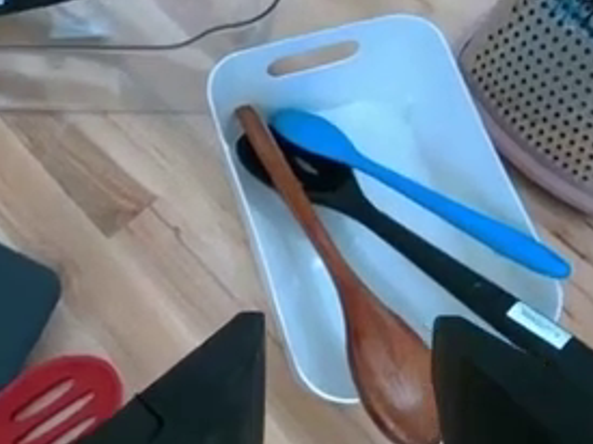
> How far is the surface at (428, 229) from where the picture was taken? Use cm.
The camera is 42.0 cm from the surface at (428, 229).
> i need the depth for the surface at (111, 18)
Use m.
Maybe 0.483 m.
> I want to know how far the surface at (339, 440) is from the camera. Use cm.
39.5 cm, roughly.
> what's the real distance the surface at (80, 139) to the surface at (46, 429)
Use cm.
I'd say 18.2 cm.
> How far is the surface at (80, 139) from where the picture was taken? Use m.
The depth is 0.450 m.
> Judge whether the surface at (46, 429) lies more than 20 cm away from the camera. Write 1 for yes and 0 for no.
1
